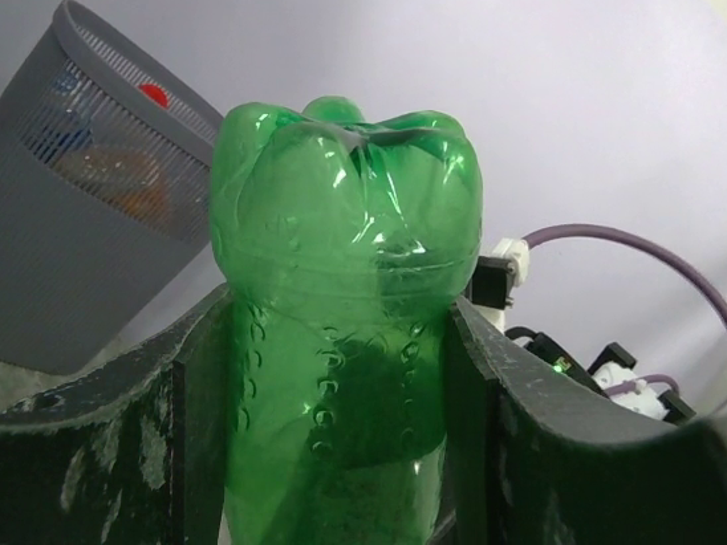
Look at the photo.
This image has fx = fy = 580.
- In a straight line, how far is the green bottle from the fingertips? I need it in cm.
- It measures 4.3 centimeters.
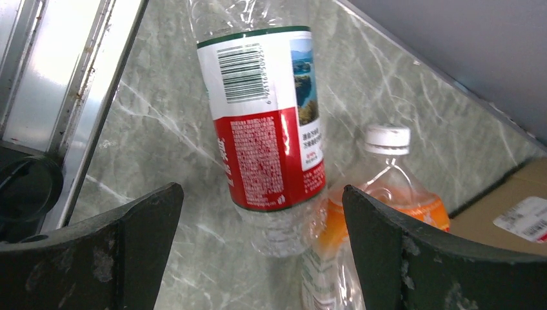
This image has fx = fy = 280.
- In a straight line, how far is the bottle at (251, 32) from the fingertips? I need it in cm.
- It measures 7.7 centimeters.
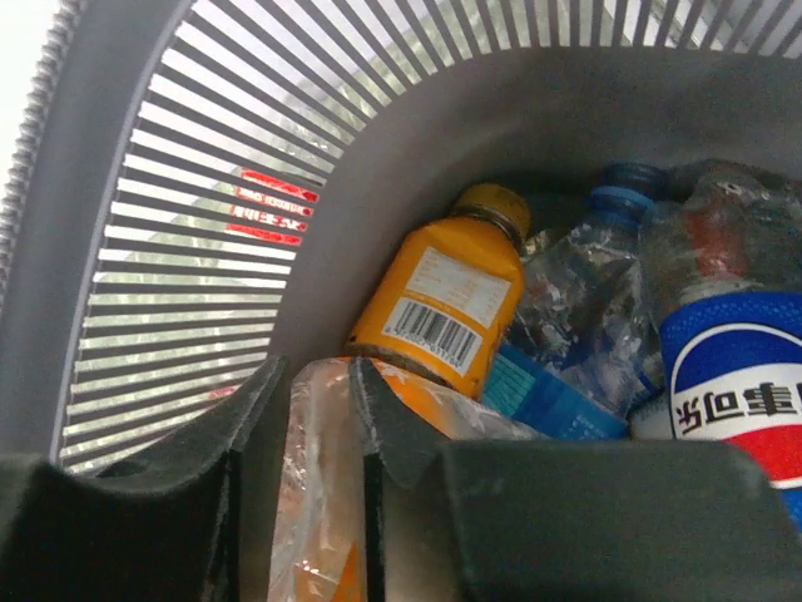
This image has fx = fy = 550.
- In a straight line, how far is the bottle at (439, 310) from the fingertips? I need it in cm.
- It measures 8.3 centimeters.
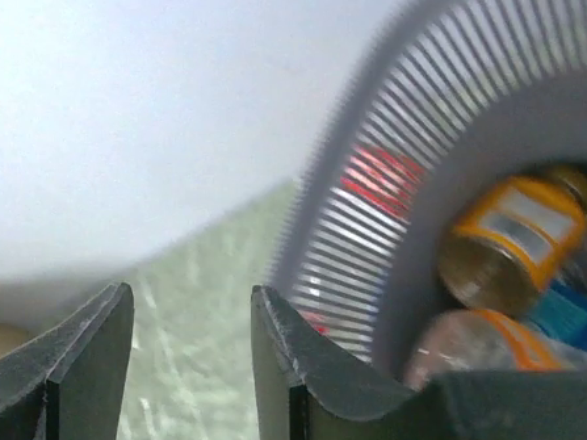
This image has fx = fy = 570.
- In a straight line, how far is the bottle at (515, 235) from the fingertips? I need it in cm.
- It measures 25.3 centimeters.
